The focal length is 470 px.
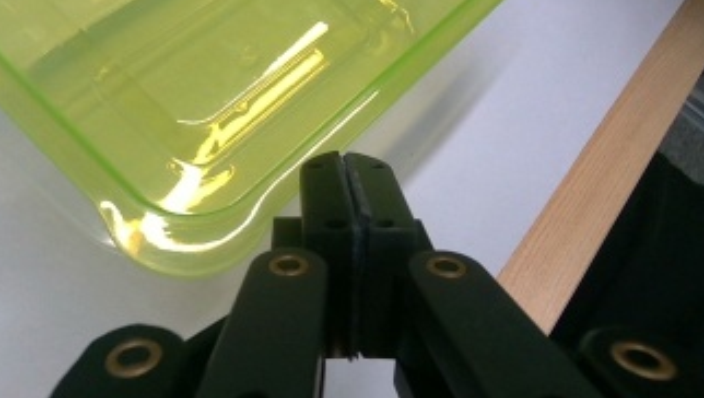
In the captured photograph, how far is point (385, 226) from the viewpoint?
0.089 meters

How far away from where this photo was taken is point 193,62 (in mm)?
162

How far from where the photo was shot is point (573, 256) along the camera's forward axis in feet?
0.634

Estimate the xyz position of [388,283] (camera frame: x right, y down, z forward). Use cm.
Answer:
(0.6, 1.5, 8.6)

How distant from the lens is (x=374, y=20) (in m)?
0.189

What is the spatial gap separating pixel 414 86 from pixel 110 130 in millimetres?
109

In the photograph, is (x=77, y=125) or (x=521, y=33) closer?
(x=77, y=125)

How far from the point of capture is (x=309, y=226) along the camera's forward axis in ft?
0.287

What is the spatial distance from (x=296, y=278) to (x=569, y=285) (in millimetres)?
147

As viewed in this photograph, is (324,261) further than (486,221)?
No

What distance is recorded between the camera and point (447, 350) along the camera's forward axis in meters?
0.064

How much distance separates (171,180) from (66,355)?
5.7 centimetres

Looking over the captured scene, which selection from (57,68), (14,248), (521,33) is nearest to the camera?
(14,248)

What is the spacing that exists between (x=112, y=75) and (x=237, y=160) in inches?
2.01

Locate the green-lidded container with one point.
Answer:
[206, 86]

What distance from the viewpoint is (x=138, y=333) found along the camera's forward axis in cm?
6.3

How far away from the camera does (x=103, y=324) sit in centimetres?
12.2

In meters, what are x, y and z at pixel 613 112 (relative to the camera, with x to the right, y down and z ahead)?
(0.117, -0.039, 0.225)
